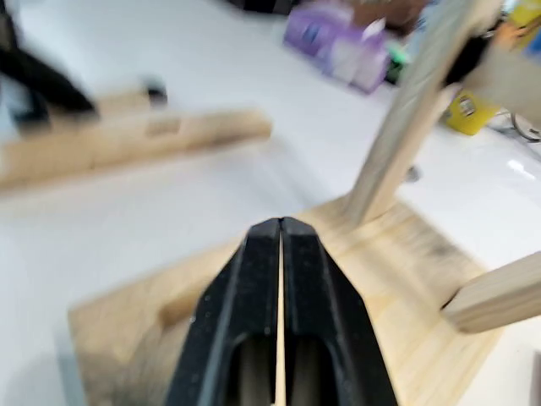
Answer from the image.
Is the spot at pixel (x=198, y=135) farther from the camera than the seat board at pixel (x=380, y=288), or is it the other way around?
the spot at pixel (x=198, y=135)

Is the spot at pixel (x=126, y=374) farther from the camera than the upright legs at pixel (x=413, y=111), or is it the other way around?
the upright legs at pixel (x=413, y=111)

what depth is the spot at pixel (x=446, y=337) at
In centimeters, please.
14.6 cm

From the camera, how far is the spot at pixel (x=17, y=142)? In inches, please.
7.2 in

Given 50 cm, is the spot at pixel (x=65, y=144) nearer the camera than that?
yes

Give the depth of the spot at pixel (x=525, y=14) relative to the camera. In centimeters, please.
32.7 cm

